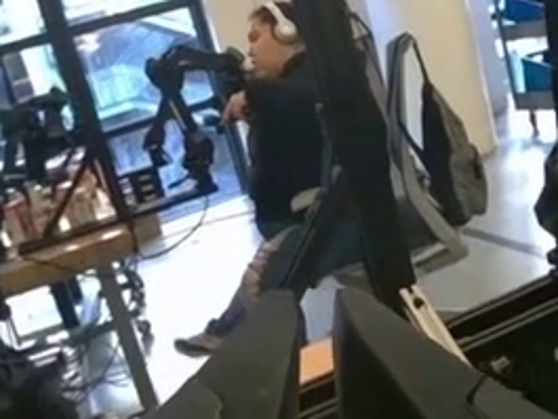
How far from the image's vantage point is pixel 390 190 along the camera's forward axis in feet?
2.11

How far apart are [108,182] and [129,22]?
102.95 inches

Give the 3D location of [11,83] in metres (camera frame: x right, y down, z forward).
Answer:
(-1.686, -0.797, 4.241)

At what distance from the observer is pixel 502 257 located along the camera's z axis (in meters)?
2.99

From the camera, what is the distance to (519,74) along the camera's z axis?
15.121 ft

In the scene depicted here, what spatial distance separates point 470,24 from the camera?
4.36 meters

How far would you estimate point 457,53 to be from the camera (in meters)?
4.40

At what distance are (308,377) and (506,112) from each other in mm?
4332

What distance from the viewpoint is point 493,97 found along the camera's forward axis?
15.164 ft

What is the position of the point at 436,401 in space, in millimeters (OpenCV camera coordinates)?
(16, 19, 69)

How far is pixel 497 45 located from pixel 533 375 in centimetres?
429.1

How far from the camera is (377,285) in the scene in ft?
2.15

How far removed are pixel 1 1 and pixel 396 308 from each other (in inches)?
164.64

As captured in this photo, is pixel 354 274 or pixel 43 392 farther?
pixel 354 274

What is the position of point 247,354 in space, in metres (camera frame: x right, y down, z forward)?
(-0.004, 0.017, 0.080)

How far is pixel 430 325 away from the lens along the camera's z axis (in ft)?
2.08

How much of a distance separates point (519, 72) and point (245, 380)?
193.08 inches

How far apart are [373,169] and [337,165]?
36mm

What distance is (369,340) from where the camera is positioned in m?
0.09
